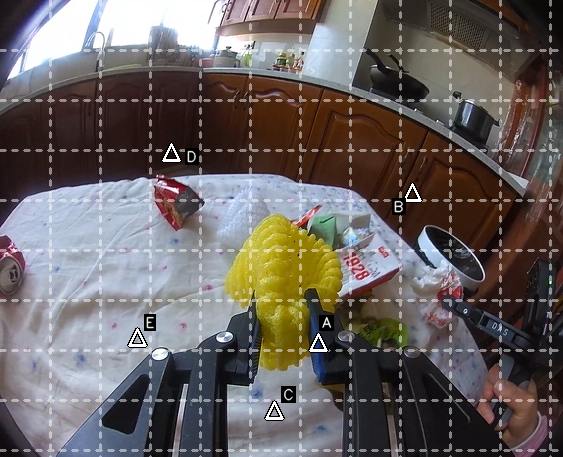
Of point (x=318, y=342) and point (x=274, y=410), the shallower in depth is point (x=318, y=342).
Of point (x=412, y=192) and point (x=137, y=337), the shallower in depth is point (x=137, y=337).
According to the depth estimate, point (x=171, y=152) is 131.9 centimetres from the camera.
